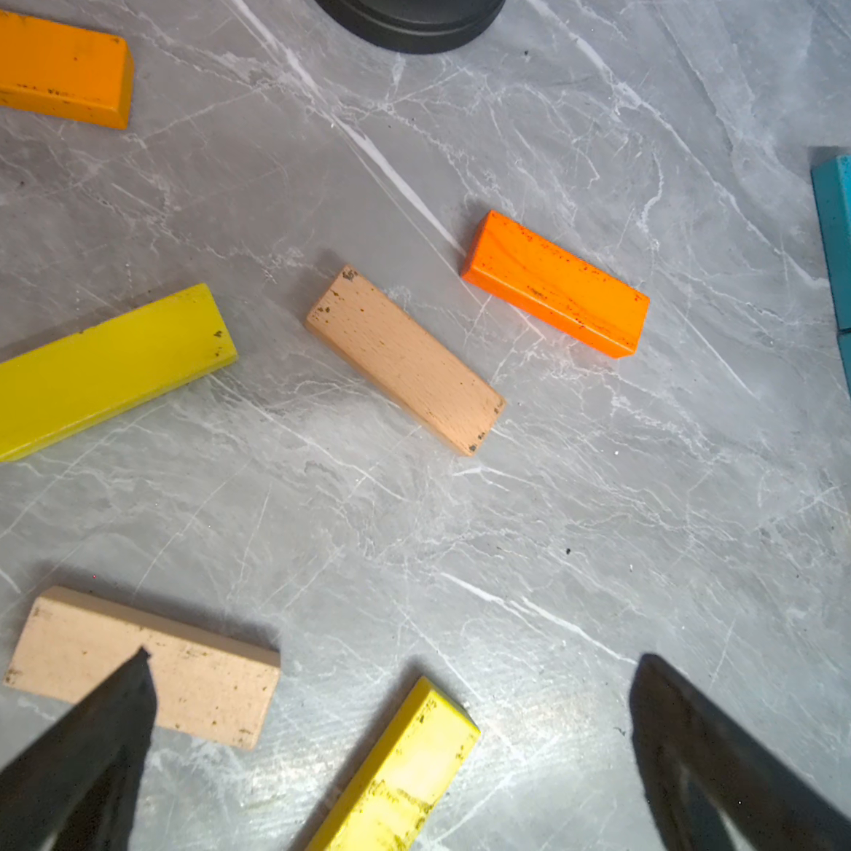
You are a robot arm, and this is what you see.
Operator: What's the vertical misalignment between the gripper heading and the darker tan bar located at (406, 361), seen in the wrist cam? [m] A rough figure will do.
Robot: up by 0.01 metres
Operator: Of the cropped yellow bar located at (395, 765) and the bright orange bar located at (556, 284), which do my fingertips lie closer to?
Robot: the cropped yellow bar
Operator: Give the end-effector-frame move to the loose yellow bar located at (97, 371), all three parts. [m] A rough figure will do.
Robot: left by 0.11 metres, up by 0.02 metres, forward by 0.10 metres
Operator: distance from camera to the darker tan bar located at (406, 361)? [m] A rough figure will do.
Robot: around 0.21 metres
Operator: Which way should I jog the tool to line it up with the pale tan bar located at (212, 687), left or right?
Robot: left
Operator: Find the gripper-frame vertical offset from the pointing axis to the pale tan bar located at (212, 687). [m] A rough figure will do.
Robot: down by 0.08 metres
